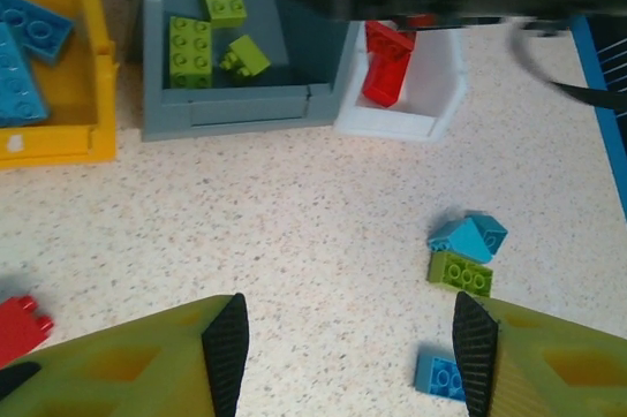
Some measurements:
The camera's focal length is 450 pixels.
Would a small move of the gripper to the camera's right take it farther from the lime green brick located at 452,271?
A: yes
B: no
B
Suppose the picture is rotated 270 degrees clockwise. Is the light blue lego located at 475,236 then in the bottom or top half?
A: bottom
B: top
B
